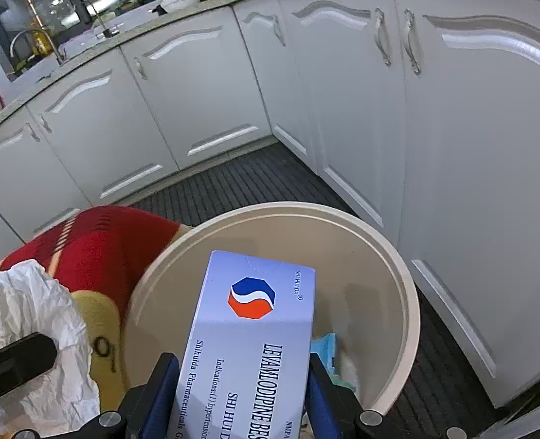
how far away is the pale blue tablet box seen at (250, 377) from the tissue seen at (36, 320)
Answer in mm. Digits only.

104

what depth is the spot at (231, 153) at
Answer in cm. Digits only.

140.8

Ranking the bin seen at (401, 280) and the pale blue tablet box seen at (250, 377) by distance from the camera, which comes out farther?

bin

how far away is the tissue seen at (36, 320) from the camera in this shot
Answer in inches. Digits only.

4.0

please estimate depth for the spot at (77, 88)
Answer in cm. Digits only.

96.2

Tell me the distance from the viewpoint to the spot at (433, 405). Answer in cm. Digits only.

47.3

